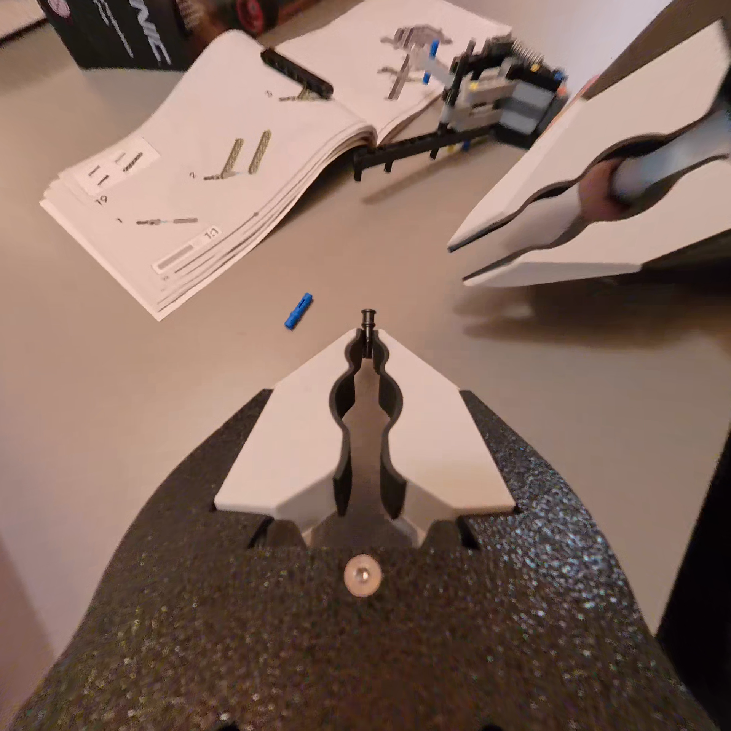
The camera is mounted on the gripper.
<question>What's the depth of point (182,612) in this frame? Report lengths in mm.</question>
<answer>46 mm.</answer>
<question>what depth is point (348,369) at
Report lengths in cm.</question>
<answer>10.6 cm.</answer>
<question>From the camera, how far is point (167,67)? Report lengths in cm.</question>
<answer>24.4 cm.</answer>
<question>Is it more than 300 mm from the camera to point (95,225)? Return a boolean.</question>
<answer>False</answer>
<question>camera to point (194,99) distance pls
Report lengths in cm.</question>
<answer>21.4 cm.</answer>
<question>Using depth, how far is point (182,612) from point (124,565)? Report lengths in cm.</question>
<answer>1.8 cm.</answer>
